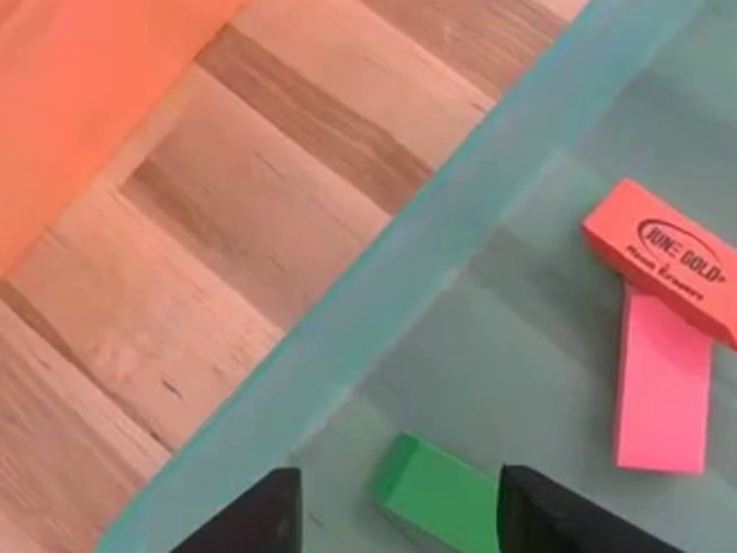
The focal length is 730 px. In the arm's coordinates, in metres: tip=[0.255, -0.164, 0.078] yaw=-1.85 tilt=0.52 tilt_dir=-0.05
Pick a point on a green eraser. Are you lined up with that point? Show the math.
Green eraser: pixel (428, 486)
Where the gripper would land: (420, 490)
Gap right in the image ≈ 0.002 m
Gap up in the image ≈ 0.001 m
Image right, in the arm's axes = (cos(yaw), sin(yaw)) = (cos(-1.85), sin(-1.85)) = (-0.276, -0.961)
Image up, in the arm's axes = (-sin(yaw), cos(yaw)) = (0.961, -0.276)
Move = gap right * image right + gap up * image up = 0.002 * (-0.276, -0.961) + 0.001 * (0.961, -0.276) = (0.000, -0.002) m
Goal = tip + move = (0.255, -0.164) + (0.000, -0.002) = (0.255, -0.166) m
Distance to move = sqrt(0.000^2 + (-0.002)^2) = 0.002 m
Lined up (within 0.02 m)? 0.002 < 0.02, so yes
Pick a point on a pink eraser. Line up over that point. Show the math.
Pink eraser: pixel (663, 394)
Where the gripper would land: (420, 490)
Gap right in the image ≈ 0.062 m
Gap up in the image ≈ 0.024 m
Image right, in the arm's axes = (cos(yaw), sin(yaw)) = (cos(-1.85), sin(-1.85)) = (-0.276, -0.961)
Image up, in the arm's axes = (-sin(yaw), cos(yaw)) = (0.961, -0.276)
Move = gap right * image right + gap up * image up = 0.062 * (-0.276, -0.961) + 0.024 * (0.961, -0.276) = (0.006, -0.066) m
Goal = tip + move = (0.255, -0.164) + (0.006, -0.066) = (0.261, -0.230) m
Distance to move = sqrt(0.006^2 + (-0.066)^2) = 0.066 m
Lined up before the move (within 0.02 m)? 0.066 >= 0.02, so no
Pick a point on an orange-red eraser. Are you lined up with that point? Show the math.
Orange-red eraser: pixel (722, 291)
Where the gripper would land: (420, 490)
Gap right in the image ≈ 0.076 m
Gap up in the image ≈ 0.049 m
Image right, in the arm's axes = (cos(yaw), sin(yaw)) = (cos(-1.85), sin(-1.85)) = (-0.276, -0.961)
Image up, in the arm's axes = (-sin(yaw), cos(yaw)) = (0.961, -0.276)
Move = gap right * image right + gap up * image up = 0.076 * (-0.276, -0.961) + 0.049 * (0.961, -0.276) = (0.026, -0.087) m
Goal = tip + move = (0.255, -0.164) + (0.026, -0.087) = (0.281, -0.251) m
Distance to move = sqrt(0.026^2 + (-0.087)^2) = 0.091 m
Lined up (within 0.02 m)? 0.091 >= 0.02, so no
